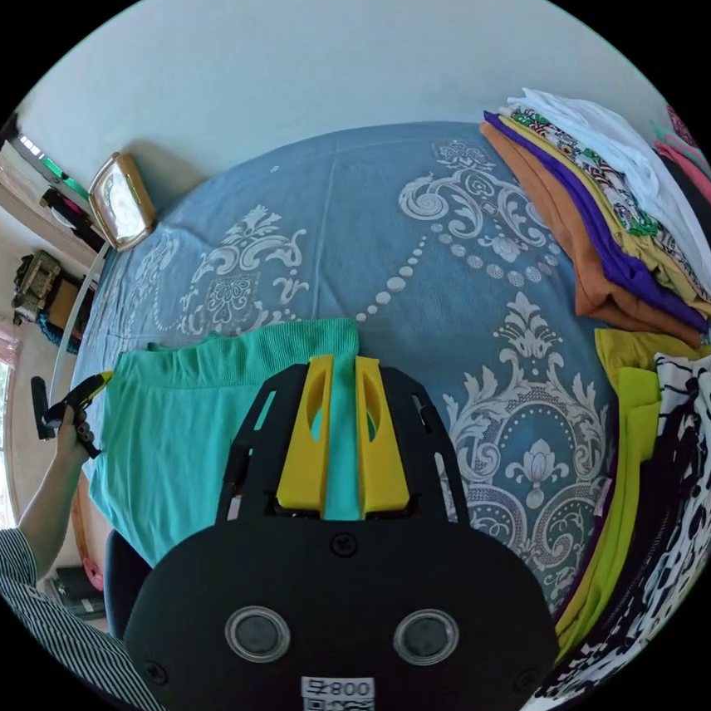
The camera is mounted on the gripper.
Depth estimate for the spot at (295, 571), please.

About 3.6cm.

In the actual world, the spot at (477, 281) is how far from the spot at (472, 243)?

About 7.3cm.

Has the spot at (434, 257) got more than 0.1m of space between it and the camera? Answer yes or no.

Yes.

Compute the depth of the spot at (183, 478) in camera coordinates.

About 29.7cm.

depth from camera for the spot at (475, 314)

About 27.3cm.

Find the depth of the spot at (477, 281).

About 28.7cm.

